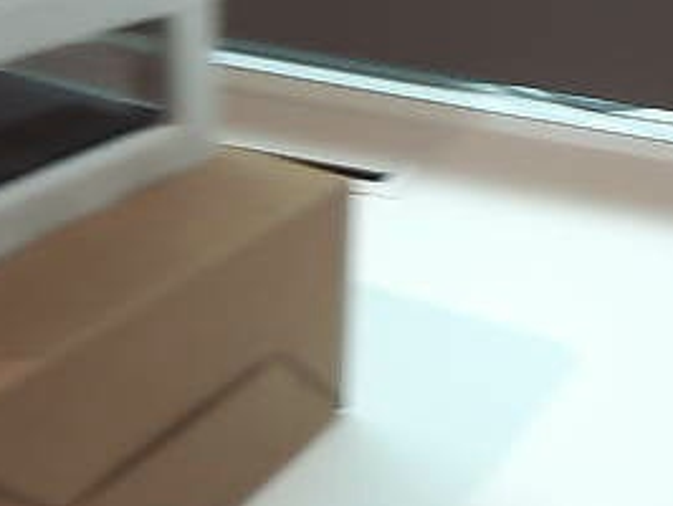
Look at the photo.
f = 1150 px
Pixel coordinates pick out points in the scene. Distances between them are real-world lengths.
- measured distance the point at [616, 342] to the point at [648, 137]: 26.0 cm.
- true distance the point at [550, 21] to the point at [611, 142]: 8.0 cm.
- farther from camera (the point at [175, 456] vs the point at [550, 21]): The point at [550, 21].
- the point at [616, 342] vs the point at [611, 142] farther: The point at [611, 142].
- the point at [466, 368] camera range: 44.6 cm.
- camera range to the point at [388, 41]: 71.5 cm.
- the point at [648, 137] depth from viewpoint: 69.0 cm.
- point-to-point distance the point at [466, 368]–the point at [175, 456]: 15.1 cm.
